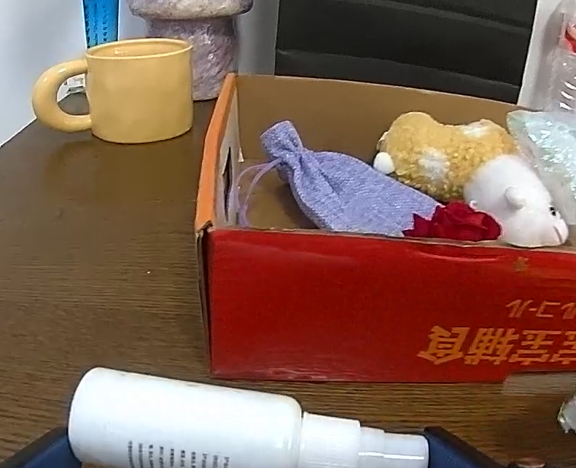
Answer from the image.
- Am I right that the surface at (396, 108) is closer to the camera than the surface at (412, 290), or not?
- No
- Report the point-to-point distance between the surface at (524, 371) and the surface at (412, 290). (in centimeters) Reply in plain English.
- Roughly 8.0 cm.
- Estimate the camera's range to the surface at (532, 143). (in centimeters) Reply in plain English.
- 31.9 cm, roughly.
- Camera distance of the surface at (524, 371) (centimeters)? Reply in plain English.
- Looks like 22.4 cm.
- How far into the scene is the surface at (224, 326), counting from the camera (centimeters)? Reply in plain English.
- Maybe 20.0 cm.
